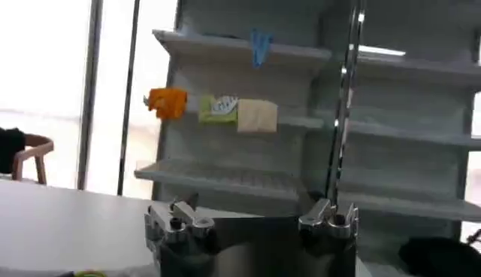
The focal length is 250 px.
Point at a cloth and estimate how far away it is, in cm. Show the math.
Location: (258, 111)
Edge pixels: (237, 115), (276, 115)
Size in pixels = 276 − 237 = 39 px
True size ≈ 18.7 cm
Depth = focal length × true size / size in pixels = 250 × 18.7 / 39 = 119.9 cm
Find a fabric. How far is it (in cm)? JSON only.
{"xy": [207, 117], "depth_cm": 119.4}
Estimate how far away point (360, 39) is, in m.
1.044
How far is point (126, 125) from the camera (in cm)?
113.8
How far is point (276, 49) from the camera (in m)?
1.201
